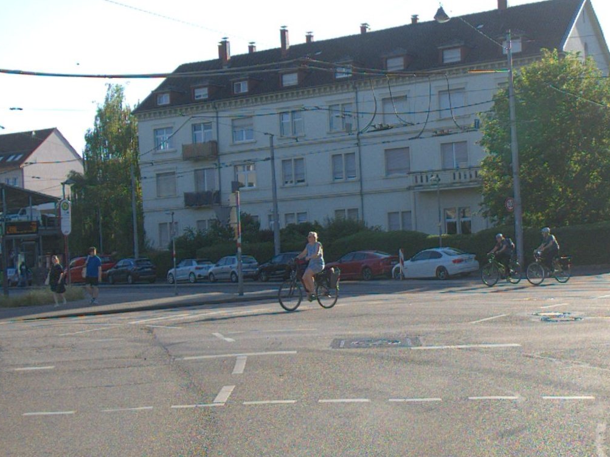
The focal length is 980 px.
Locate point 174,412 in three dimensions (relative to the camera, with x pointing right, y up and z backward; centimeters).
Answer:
(-117, -158, -889)

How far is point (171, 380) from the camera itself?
11216mm

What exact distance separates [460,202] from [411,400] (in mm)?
59463

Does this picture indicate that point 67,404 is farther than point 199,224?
No

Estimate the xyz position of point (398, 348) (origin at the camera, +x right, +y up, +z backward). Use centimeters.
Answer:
(126, -153, -1312)

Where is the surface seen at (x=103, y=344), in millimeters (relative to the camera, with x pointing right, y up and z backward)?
(-3184, -1753, -15714)

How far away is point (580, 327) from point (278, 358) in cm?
520

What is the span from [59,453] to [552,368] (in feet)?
18.9

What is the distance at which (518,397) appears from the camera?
30.0 feet

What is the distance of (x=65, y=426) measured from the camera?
867 centimetres

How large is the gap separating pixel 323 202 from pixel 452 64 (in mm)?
13812

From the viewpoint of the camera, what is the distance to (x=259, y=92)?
76.5 m

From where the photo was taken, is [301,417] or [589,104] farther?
[589,104]

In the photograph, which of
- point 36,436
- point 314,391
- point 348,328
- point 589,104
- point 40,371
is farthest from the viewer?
point 589,104

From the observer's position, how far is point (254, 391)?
991cm

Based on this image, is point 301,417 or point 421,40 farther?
point 421,40

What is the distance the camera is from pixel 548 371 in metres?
10.6

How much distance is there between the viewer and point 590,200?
4722cm

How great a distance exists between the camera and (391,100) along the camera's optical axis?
70549mm

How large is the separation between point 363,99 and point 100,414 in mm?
63537

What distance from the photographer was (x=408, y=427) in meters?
7.90

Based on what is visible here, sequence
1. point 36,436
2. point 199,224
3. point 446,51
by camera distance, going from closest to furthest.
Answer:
point 36,436
point 446,51
point 199,224

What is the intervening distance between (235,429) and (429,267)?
37619mm
